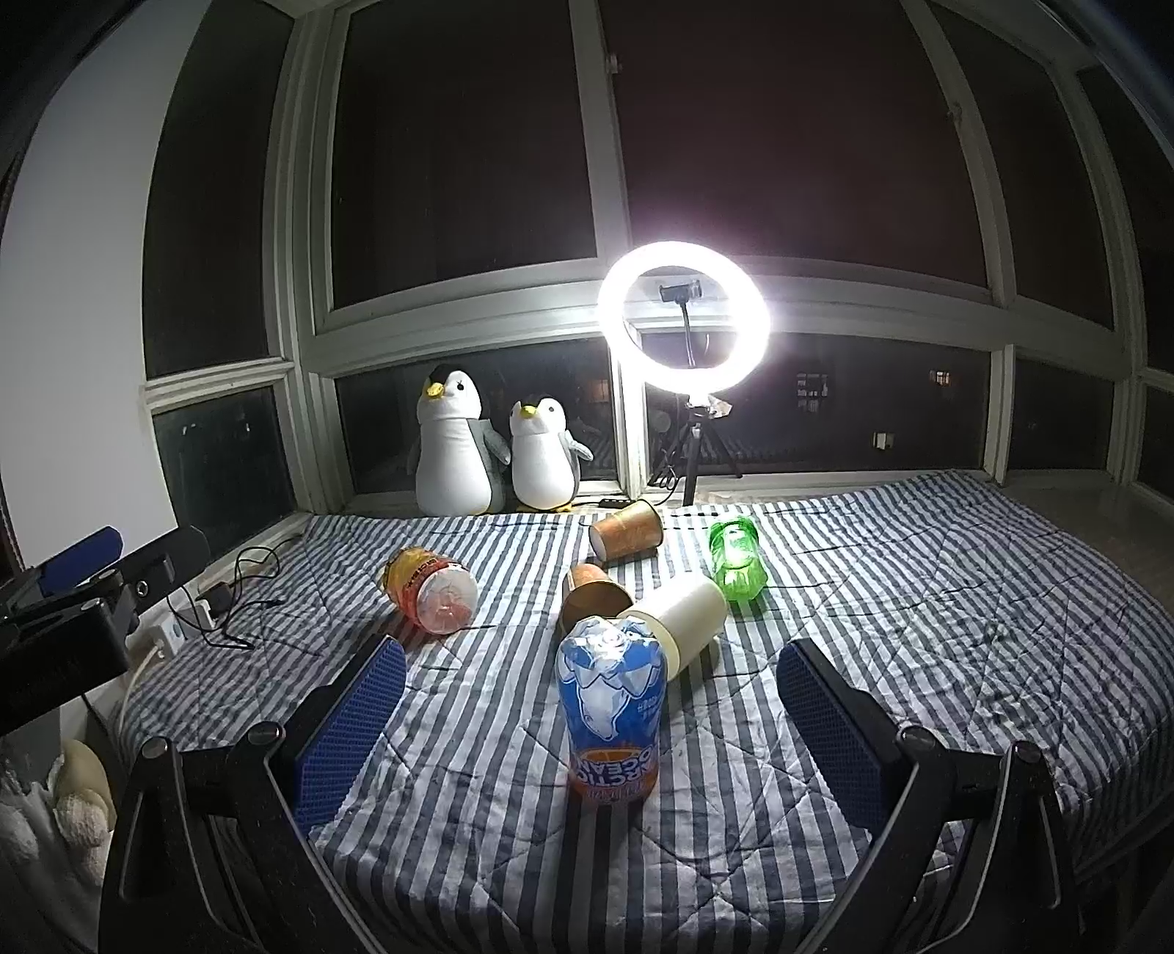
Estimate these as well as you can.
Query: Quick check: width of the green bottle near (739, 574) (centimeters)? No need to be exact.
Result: 5 cm
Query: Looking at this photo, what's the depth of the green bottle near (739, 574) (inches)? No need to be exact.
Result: 19 in
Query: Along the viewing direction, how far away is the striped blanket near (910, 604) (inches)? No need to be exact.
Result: 17 in
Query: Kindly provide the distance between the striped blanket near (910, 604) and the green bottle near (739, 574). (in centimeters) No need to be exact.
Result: 22 cm
